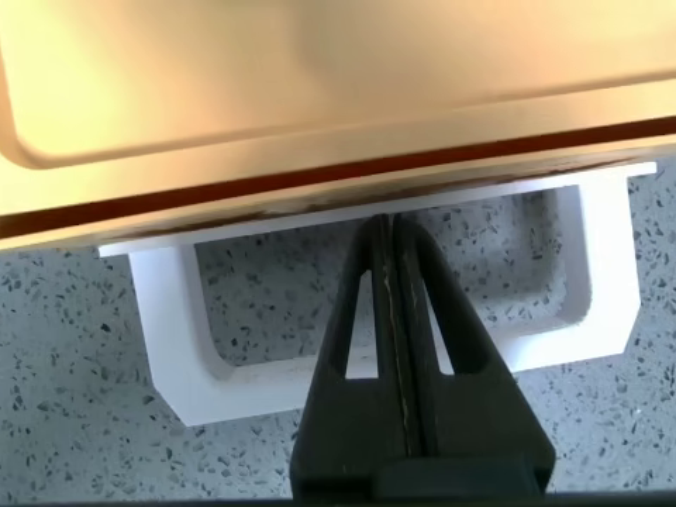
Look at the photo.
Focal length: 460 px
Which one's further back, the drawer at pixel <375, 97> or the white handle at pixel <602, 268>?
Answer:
the white handle
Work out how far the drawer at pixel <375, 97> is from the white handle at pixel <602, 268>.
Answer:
87 mm
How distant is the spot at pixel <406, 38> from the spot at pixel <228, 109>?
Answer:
42 mm
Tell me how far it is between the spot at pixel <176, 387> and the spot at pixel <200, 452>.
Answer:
58 mm
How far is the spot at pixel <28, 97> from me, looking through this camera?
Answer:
97 mm
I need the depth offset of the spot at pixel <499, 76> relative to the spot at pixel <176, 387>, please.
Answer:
-34 mm
